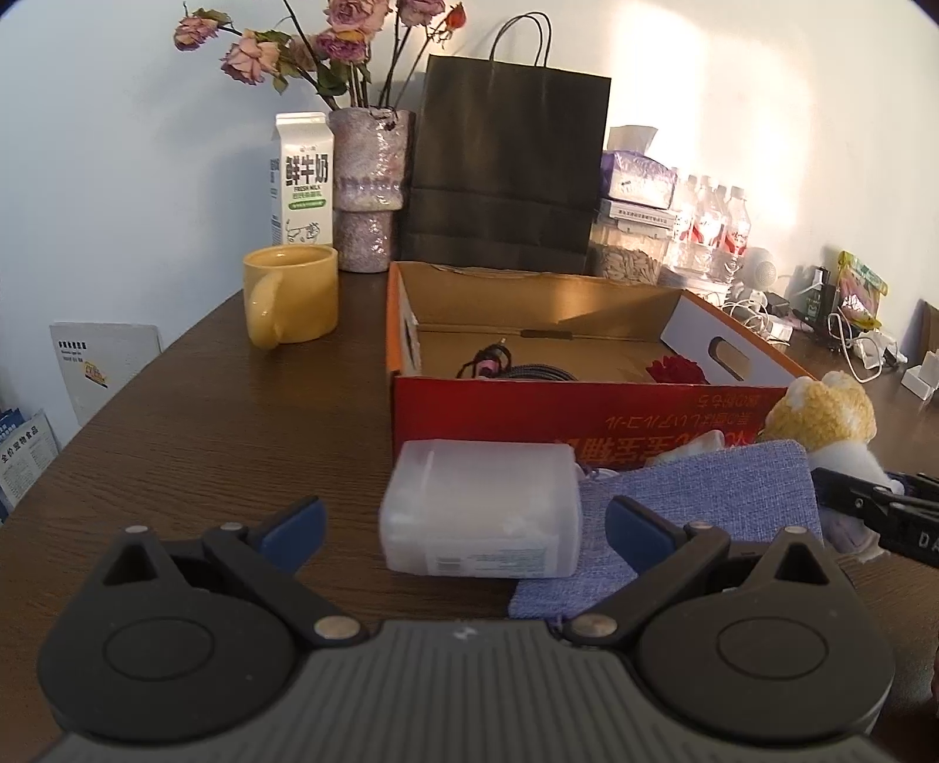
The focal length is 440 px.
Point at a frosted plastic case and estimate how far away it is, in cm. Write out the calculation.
Position in the image: (482, 517)
Edge pixels: (381, 505), (581, 513)
Span in the image = √((581 - 381)² + (513 - 505)²) = 200 px
True span ≈ 8.4 cm
Distance from the camera = focal length × true span / span in the image = 440 × 8.4 / 200 = 18.5 cm
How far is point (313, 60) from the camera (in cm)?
46.0
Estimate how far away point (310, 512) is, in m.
0.120
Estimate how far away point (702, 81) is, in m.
0.526
